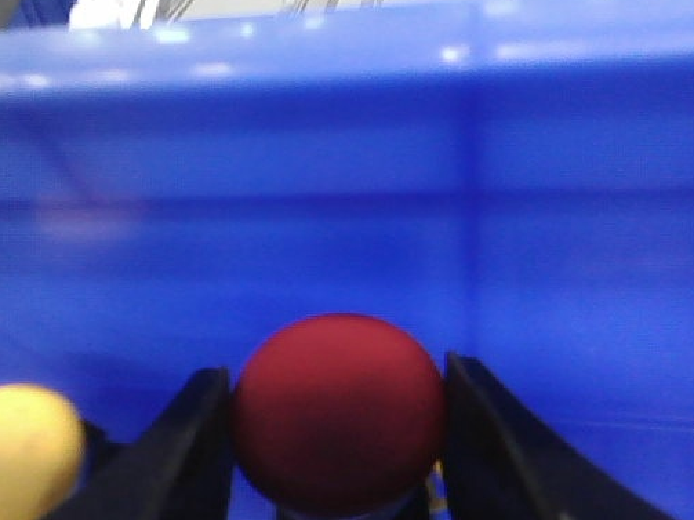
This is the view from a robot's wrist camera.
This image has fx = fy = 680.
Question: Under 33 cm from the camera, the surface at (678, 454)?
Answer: Yes

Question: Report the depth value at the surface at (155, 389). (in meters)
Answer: It's 0.239 m away.

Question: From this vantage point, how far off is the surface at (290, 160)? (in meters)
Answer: Roughly 0.120 m.

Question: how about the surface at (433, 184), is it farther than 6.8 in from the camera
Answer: No

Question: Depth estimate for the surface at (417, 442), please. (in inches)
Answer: Looks like 4.4 in.

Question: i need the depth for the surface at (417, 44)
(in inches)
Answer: Looks like 4.0 in.

